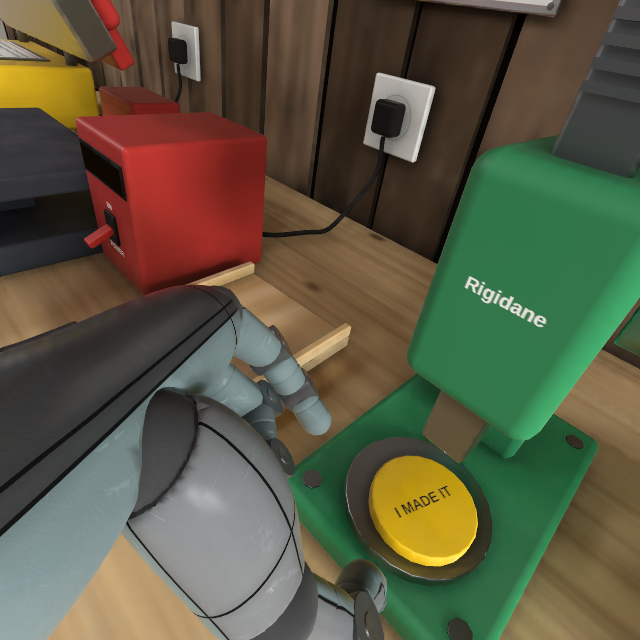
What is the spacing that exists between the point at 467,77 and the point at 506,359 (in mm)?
420

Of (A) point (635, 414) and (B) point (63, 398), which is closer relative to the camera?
(B) point (63, 398)

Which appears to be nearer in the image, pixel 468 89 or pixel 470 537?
pixel 470 537

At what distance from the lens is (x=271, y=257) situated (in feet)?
1.587

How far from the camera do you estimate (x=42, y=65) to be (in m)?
0.669

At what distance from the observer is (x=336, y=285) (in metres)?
0.453

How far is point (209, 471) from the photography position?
8.2cm

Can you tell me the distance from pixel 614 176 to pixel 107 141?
341mm

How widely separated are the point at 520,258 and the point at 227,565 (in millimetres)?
109

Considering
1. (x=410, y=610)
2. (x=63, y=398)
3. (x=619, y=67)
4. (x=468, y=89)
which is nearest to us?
(x=63, y=398)

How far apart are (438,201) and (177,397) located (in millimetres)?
486

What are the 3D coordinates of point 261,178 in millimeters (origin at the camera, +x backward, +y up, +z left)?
(-406, 143, 59)

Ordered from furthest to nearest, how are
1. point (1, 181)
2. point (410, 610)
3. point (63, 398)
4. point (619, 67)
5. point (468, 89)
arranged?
point (468, 89)
point (1, 181)
point (410, 610)
point (619, 67)
point (63, 398)

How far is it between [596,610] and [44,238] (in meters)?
0.516

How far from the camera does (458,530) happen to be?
0.677 ft

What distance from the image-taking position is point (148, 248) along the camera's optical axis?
0.358m

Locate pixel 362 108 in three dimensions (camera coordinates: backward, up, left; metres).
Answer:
(-0.538, 0.284, -0.057)

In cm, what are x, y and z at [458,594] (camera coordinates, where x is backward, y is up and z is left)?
(-19.8, -13.6, -6.8)

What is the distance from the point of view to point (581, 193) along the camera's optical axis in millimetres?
101

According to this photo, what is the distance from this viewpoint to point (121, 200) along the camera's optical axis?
1.113 feet

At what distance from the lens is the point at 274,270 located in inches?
18.14

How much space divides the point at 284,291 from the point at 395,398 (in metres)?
0.185

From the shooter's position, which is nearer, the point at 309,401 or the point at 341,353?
the point at 309,401
